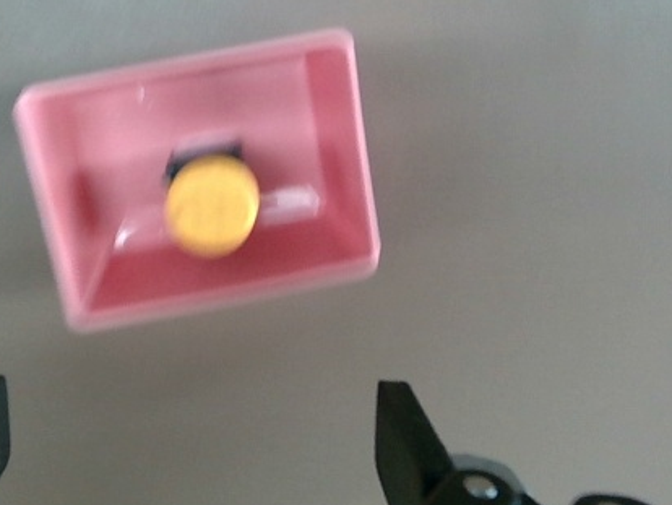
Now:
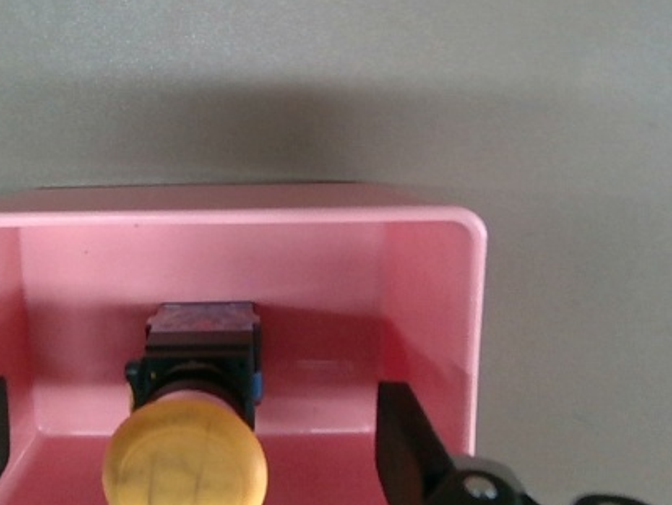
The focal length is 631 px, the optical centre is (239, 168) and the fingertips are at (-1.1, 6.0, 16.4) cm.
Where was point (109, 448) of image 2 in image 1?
[169, 195]
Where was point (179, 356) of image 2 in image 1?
[196, 153]
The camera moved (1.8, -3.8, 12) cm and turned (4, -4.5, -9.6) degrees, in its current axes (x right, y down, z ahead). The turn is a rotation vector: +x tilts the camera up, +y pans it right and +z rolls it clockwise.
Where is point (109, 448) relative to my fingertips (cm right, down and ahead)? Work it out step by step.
Match in image 1: (169, 195)
Lens distortion: small
With the camera's turn undone = (169, 195) rotated by (-4, 4.5, 9.6) degrees = (211, 231)
Shift in y = 231 - 448 = -217 px
Pixels from centre = 231 - 168 = 63 px
Depth = (focal length × move down - pixels from centre × move ahead) / shift = (631 × (-3.8) - 63 × 12) / (-217) = (-2397.8 - 756) / (-217) = -3153.8 / (-217) = 14.5 cm
Right of the camera = (x - centre x) × depth / focal length = (109 - 239) × 14.5 / 631 = -3.0 cm
Down from the camera = (y - centre y) × depth / focal length = (448 - 168) × 14.5 / 631 = 6.4 cm
Offset = (right, down, depth) - fingertips = (-3.0, 6.4, 14.5) - (-1.1, 6.0, 16.4) = (-1.9, 0.4, -1.9) cm
Is that point where the fingertips would close? yes
